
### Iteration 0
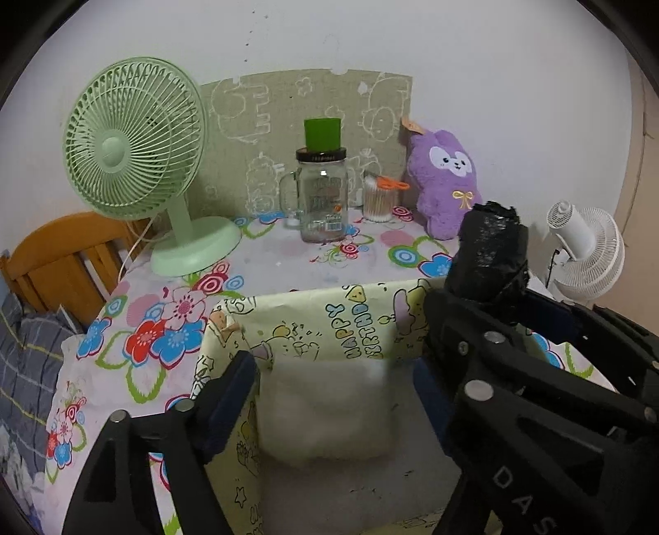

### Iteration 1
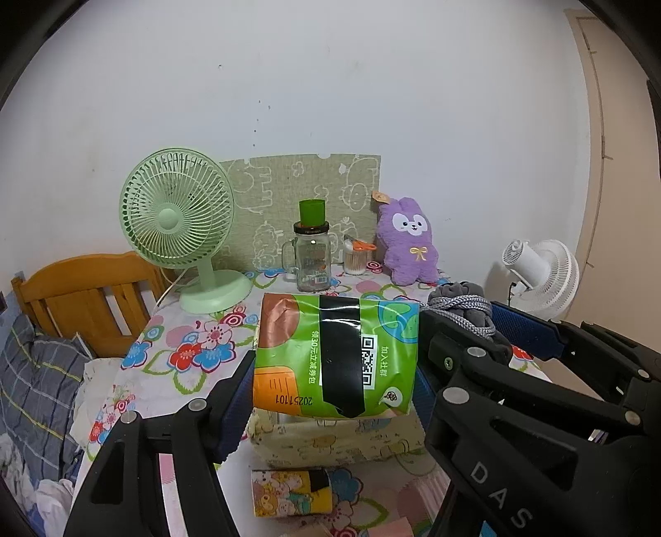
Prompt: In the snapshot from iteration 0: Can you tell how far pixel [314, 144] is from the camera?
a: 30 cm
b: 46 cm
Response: a

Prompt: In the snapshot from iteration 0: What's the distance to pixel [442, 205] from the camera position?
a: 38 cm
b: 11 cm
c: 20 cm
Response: a

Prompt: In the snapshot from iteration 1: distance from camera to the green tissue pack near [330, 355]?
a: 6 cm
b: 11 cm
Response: b

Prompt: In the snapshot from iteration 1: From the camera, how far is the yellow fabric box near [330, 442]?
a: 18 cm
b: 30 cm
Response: a

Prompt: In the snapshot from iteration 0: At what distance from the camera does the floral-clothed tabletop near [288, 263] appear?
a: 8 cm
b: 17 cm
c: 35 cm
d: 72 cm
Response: c

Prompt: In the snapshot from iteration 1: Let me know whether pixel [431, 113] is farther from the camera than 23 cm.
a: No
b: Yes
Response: b

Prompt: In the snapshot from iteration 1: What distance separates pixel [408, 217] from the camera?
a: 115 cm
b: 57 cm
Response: b

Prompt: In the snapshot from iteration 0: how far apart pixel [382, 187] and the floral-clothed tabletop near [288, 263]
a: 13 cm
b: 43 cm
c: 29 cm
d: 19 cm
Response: d

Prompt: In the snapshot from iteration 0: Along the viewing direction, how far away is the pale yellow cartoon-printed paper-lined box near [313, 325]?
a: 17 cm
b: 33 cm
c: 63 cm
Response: a

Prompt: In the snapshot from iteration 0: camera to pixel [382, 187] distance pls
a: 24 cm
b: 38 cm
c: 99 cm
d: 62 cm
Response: b

